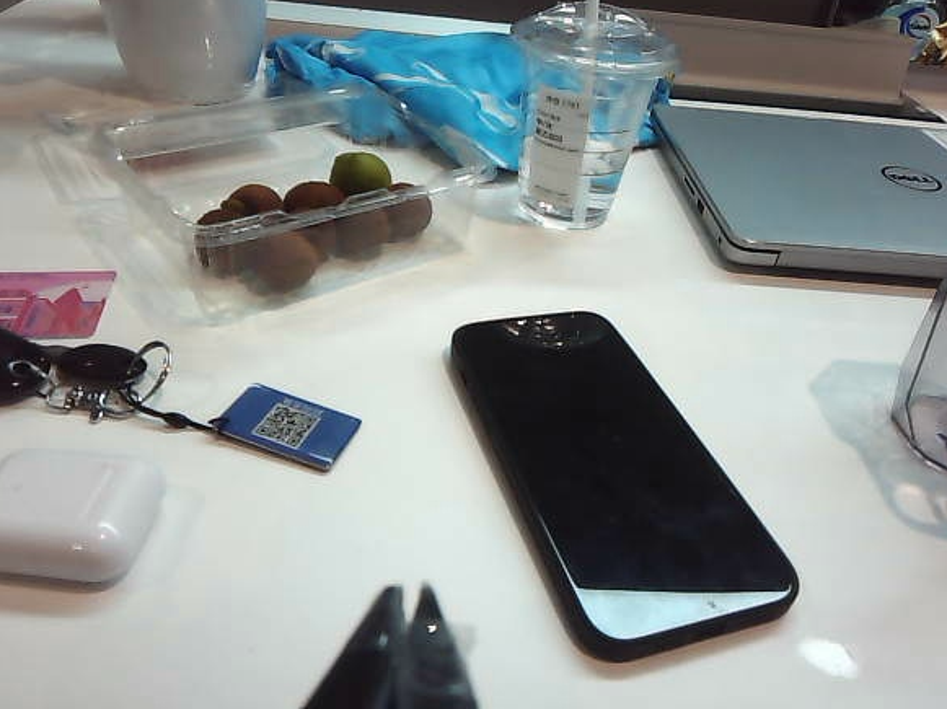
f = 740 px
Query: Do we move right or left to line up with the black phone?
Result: Right.
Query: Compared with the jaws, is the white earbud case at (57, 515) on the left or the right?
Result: Left.
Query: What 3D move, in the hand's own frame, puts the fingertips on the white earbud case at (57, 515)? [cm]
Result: Left by 12.1 centimetres, down by 8.4 centimetres and forward by 10.4 centimetres.
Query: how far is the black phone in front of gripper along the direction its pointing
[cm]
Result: 15.1 centimetres.
